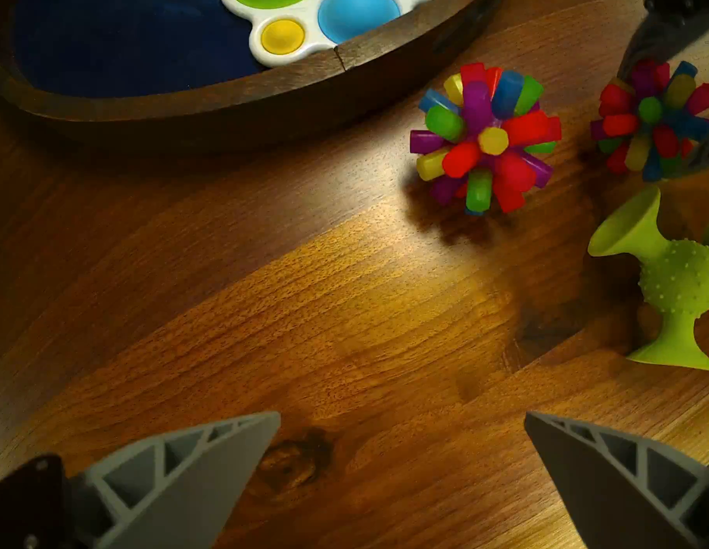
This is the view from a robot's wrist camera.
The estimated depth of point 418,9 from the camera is 18 centimetres.
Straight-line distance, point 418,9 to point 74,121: 18 centimetres.
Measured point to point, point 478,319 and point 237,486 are 16 centimetres apart.
